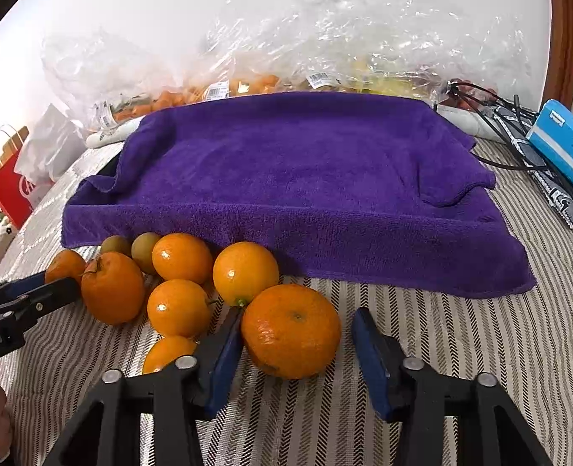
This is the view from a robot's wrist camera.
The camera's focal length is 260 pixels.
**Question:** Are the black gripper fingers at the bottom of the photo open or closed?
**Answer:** Open

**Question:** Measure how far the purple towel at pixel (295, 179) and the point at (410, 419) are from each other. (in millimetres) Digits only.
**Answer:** 179

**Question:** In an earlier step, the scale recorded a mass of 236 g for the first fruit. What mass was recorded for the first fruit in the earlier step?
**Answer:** The recorded mass of the first fruit was 236 g.

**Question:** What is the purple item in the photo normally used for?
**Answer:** It is a towel, which is normally used for drying or wiping things.

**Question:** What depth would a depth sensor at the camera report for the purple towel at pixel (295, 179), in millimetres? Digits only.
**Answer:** 201

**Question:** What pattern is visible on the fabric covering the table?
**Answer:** Narrow stripes

